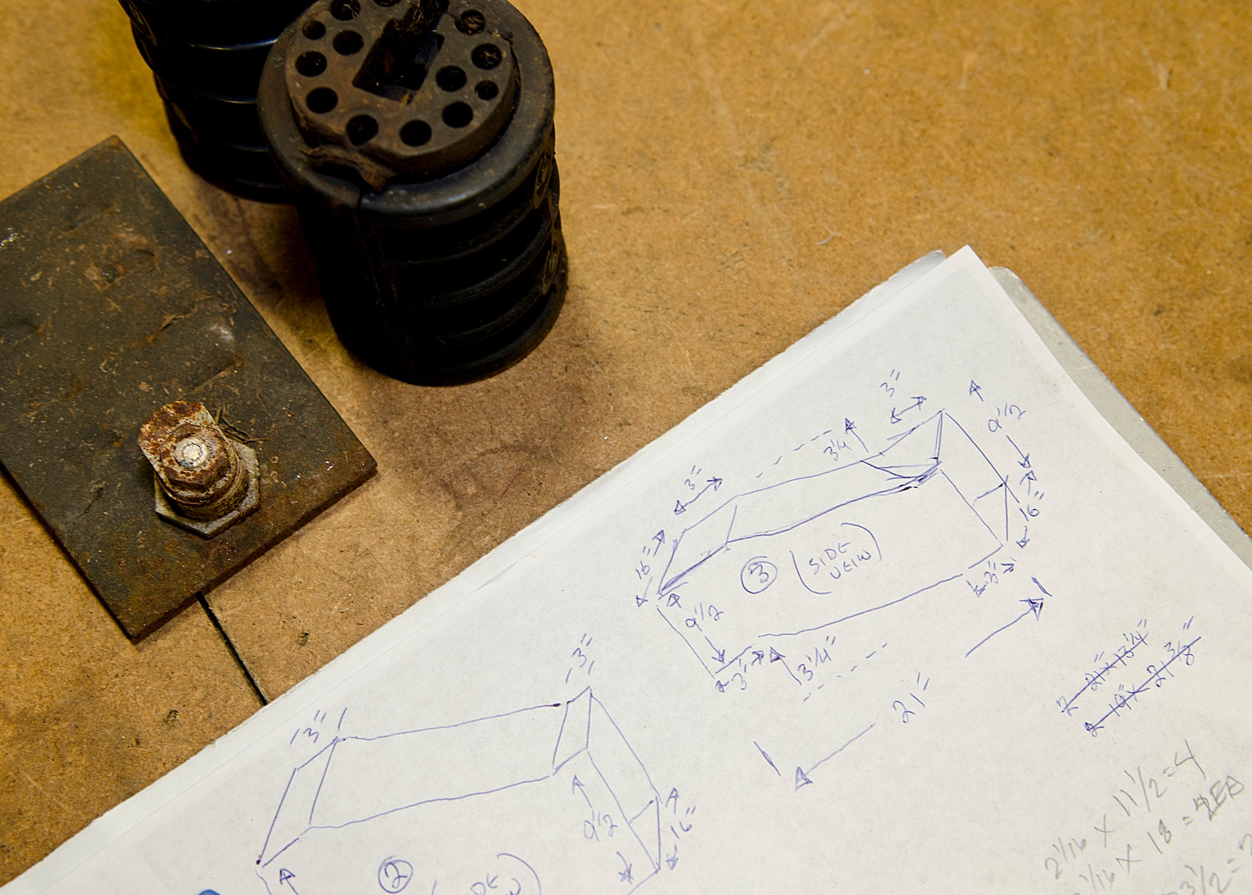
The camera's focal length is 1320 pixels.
<question>How far is the hexagonal nut at (190, 456) from the surface at (1057, 691)?</question>
<answer>Approximately 0.213 m.</answer>
<question>depth from camera for the surface at (417, 708)</question>
<answer>Approximately 0.312 m.</answer>
<question>Please give distance of the surface at (156, 299) from the surface at (417, 708).</question>
<answer>Approximately 0.122 m.</answer>
<question>Find the distance between the hexagonal nut at (190, 456) and the camera.</question>
<answer>Approximately 0.298 m.</answer>
<question>How far does the camera sit from the surface at (970, 639)?</question>
<answer>Approximately 0.324 m.</answer>
<question>Need depth of the surface at (156, 299) from the camera.</question>
<answer>Approximately 0.332 m.</answer>
<question>Is the surface at (1057, 691) nearer than 0.6 m to the camera or not?</question>
<answer>Yes.</answer>
